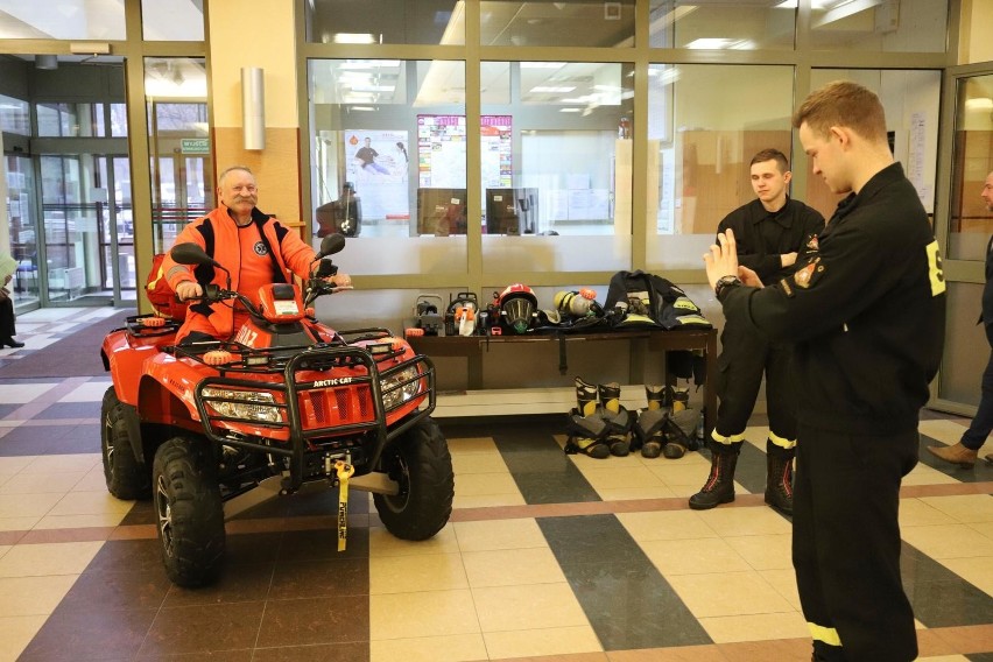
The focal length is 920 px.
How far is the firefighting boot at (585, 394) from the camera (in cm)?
530.5
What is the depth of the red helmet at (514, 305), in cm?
536.3
